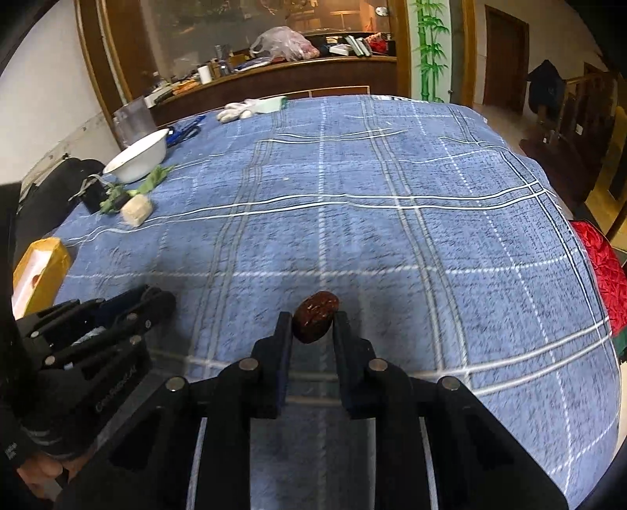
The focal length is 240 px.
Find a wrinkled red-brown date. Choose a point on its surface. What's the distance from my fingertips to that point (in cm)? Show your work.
Where the fingertips would meet: pixel (312, 325), depth ≈ 12.9 cm
Wrinkled red-brown date: pixel (312, 319), depth ≈ 10.7 cm
Ahead = object depth − fingertip depth = 10.7 − 12.9 = -2.2 cm
Right of the fingertips ≈ 0.0 cm
Down from the fingertips ≈ -0.9 cm
Distance = √(ahead² + right² + down²) = √((-2.2)² + 0.0² + (-0.9)²) = 2.4 cm
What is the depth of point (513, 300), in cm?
11.2
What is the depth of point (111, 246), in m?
0.211
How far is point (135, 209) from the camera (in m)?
0.213
